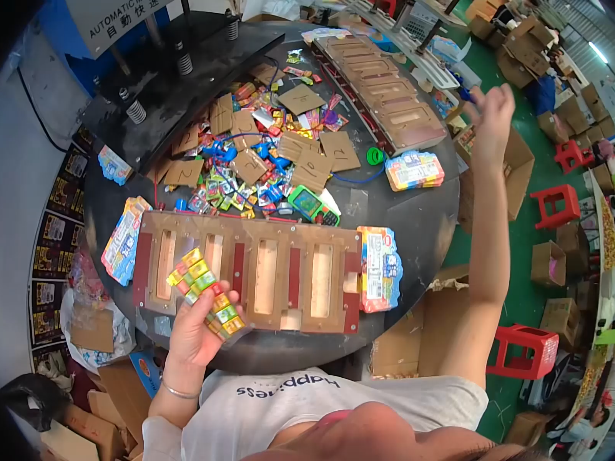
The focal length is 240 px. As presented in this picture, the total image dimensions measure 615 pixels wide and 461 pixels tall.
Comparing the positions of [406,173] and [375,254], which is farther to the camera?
[406,173]

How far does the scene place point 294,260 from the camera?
0.393 metres

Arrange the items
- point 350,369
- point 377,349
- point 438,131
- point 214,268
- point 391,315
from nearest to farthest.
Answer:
1. point 214,268
2. point 391,315
3. point 438,131
4. point 350,369
5. point 377,349

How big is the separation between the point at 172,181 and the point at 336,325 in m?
0.439

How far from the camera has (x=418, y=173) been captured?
48.0 centimetres

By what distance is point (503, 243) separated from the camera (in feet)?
0.830

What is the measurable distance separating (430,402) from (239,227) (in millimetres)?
381

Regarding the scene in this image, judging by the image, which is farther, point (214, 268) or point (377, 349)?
point (377, 349)

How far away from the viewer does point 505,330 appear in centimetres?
117.6

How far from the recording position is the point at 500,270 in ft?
0.845

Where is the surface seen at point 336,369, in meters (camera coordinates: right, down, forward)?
(0.074, 0.387, 0.575)

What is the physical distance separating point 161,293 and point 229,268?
0.149 m

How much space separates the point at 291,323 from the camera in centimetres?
39.1

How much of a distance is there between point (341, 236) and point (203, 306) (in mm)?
251

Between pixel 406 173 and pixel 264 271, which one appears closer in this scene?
pixel 264 271

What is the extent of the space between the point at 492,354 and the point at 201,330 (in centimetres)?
188.4

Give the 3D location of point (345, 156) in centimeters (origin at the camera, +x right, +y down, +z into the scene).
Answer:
(8.1, -16.1, 49.2)

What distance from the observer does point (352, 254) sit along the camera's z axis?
0.403 m

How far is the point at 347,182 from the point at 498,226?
314 mm

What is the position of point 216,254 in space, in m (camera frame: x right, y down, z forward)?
(-0.165, 0.043, 0.403)

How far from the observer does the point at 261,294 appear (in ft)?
1.296

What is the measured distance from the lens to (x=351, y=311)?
1.256 ft

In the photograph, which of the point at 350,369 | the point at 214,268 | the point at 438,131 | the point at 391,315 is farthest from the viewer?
the point at 350,369
